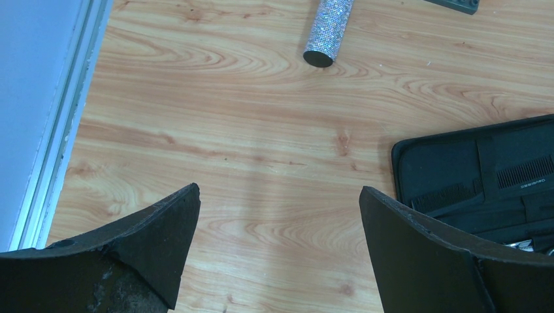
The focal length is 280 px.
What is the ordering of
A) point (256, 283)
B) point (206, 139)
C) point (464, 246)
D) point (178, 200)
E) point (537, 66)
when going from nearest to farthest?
point (464, 246)
point (178, 200)
point (256, 283)
point (206, 139)
point (537, 66)

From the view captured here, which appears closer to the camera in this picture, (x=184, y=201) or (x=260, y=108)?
(x=184, y=201)

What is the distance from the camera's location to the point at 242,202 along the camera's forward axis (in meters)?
0.330

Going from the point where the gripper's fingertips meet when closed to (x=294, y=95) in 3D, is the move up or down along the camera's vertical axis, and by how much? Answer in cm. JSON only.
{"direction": "up", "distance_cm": 9.7}

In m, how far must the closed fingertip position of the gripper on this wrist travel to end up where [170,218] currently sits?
0.058

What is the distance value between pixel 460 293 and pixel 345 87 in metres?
0.318

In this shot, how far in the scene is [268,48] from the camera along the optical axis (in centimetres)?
36.4

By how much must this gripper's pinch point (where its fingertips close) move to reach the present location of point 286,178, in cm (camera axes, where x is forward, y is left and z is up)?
(18.7, -0.7, -0.5)

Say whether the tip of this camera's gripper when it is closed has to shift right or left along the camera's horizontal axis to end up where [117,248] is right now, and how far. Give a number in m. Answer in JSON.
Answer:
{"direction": "left", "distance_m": 0.042}

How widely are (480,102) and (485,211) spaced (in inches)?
5.53

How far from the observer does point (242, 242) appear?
1.059 ft

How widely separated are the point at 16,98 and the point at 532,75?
654 mm

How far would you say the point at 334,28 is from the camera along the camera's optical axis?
0.333 meters

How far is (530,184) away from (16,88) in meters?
0.622

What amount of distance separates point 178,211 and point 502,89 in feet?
1.406

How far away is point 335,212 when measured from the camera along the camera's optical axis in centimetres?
33.2

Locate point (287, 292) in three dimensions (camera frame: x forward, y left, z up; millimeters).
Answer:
(315, -6, -149)

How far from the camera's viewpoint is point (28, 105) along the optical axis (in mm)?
354

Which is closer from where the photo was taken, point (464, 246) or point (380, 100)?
point (464, 246)

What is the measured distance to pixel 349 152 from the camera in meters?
0.344

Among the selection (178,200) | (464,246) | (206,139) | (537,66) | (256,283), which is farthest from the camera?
(537,66)

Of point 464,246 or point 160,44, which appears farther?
point 160,44

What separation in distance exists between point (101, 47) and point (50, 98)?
10.8cm

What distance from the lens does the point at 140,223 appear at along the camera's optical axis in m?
0.091

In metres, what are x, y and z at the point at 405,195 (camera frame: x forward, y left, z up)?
(0.321, -0.141, -0.042)

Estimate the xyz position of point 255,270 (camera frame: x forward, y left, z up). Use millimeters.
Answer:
(318, 31, -126)

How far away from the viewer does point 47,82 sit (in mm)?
377
